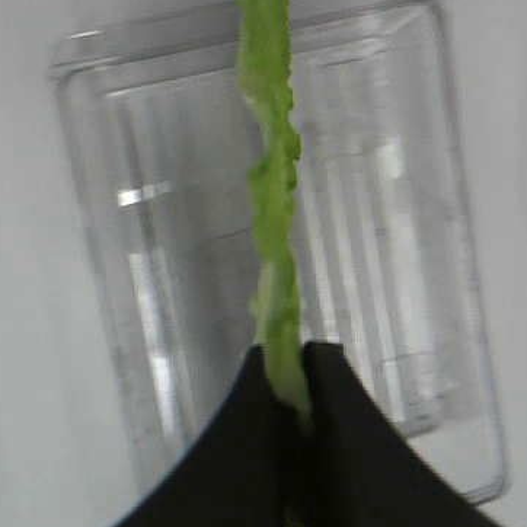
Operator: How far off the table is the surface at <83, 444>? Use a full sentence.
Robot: Measured up from the table, the surface at <83, 444> is at 0 mm.
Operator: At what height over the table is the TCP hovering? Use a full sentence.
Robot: To bring its tips level with the table, the hand must descend 176 mm.
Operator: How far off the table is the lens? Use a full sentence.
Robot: The lens's height over the table is 292 mm.
